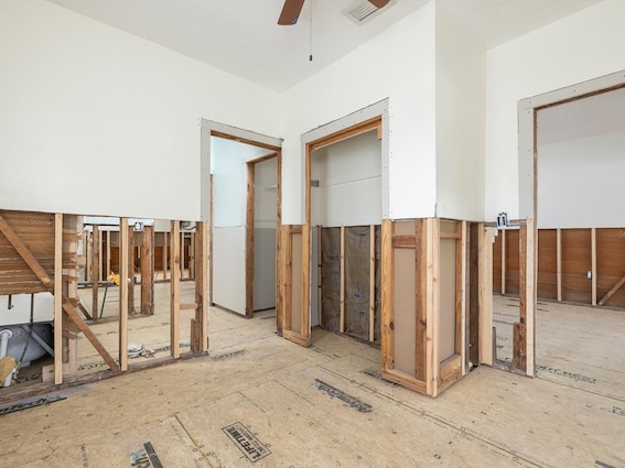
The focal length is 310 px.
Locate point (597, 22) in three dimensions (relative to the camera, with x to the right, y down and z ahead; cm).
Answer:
(219, -163, 244)

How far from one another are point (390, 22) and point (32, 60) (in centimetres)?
283

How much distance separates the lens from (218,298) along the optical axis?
209 inches

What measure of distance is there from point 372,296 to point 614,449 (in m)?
2.14

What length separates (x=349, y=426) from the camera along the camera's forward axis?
1.98 meters

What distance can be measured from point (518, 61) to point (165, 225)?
4.28 meters

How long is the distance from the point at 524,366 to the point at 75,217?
3991 millimetres

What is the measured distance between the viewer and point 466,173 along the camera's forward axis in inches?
108

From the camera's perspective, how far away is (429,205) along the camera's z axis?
94.7 inches

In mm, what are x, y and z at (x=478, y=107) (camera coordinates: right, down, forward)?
(1540, -1173, 2918)

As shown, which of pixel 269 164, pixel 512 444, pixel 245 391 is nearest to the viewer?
pixel 512 444

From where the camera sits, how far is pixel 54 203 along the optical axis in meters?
2.37

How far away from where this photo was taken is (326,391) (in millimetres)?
2431

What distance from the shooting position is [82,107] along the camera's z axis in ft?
8.19

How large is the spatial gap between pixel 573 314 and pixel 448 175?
4.38m

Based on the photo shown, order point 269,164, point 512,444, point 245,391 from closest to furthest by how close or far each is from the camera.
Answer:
point 512,444
point 245,391
point 269,164

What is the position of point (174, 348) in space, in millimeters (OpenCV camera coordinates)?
(-1316, 1095, 2938)

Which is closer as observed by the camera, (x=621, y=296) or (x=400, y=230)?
(x=400, y=230)

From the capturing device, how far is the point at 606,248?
560cm

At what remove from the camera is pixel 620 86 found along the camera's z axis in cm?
239

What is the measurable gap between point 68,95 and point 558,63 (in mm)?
3993

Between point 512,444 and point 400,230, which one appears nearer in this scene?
point 512,444

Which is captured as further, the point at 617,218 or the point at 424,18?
the point at 617,218
